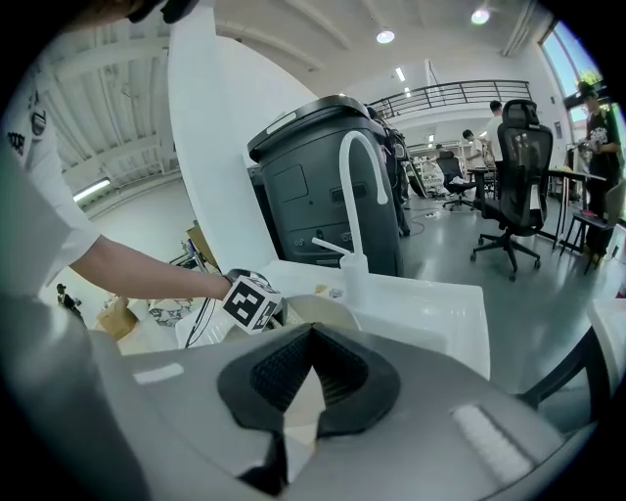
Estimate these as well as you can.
<question>What's the depth of point (422, 341) in this frame? A rough figure will do.</question>
<answer>Point (422, 341) is at a depth of 8in.</answer>
<question>I want to know how far point (187, 210) is from the camera. A rough figure will do.</question>
<answer>Relative to the camera, point (187, 210) sits at a depth of 102in.</answer>
<question>i need the depth for point (382, 148)
A rough figure will do.</question>
<answer>In this image, the depth of point (382, 148) is roughly 18in.</answer>
<question>Guess how far point (441, 195) is from the lens. A rough figure will do.</question>
<answer>In this image, the depth of point (441, 195) is roughly 116in.</answer>
